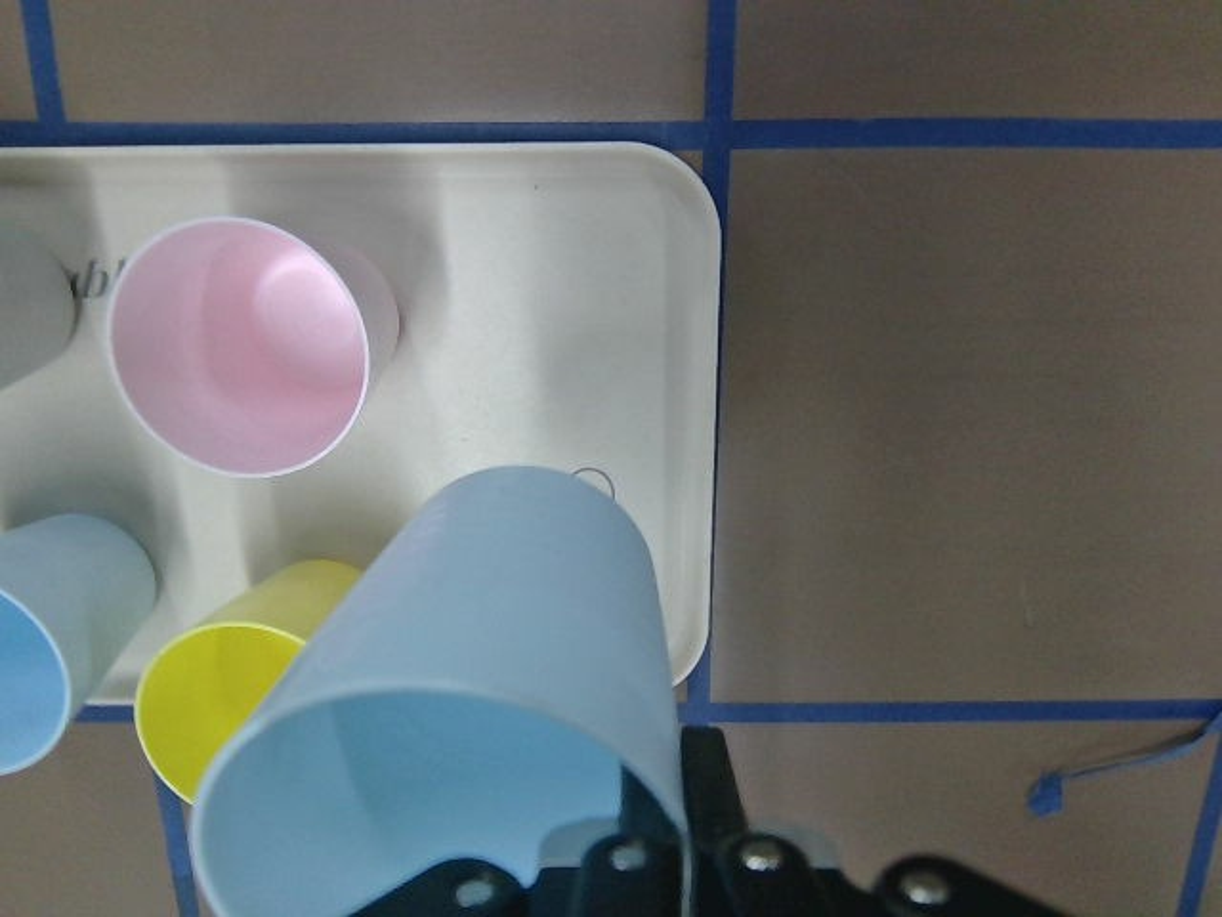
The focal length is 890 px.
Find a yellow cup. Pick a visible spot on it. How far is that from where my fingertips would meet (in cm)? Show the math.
Where the fingertips would meet: at (684, 780), depth ≈ 16.0 cm
Yellow cup: at (220, 696), depth ≈ 33.5 cm
Forward = object depth − fingertip depth = 33.5 − 16.0 = 17.5 cm
Right of the fingertips ≈ -16.2 cm
Down from the fingertips ≈ 3.1 cm
Total distance = √(forward² + right² + down²) = √(17.5² + (-16.2)² + 3.1²) = 24.0 cm
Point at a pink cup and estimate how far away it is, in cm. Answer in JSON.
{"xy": [239, 344], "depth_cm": 31.5}
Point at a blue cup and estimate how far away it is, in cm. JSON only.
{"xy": [478, 652], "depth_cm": 12.2}
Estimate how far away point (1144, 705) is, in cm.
38.9
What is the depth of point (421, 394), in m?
0.347
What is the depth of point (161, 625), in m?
0.375
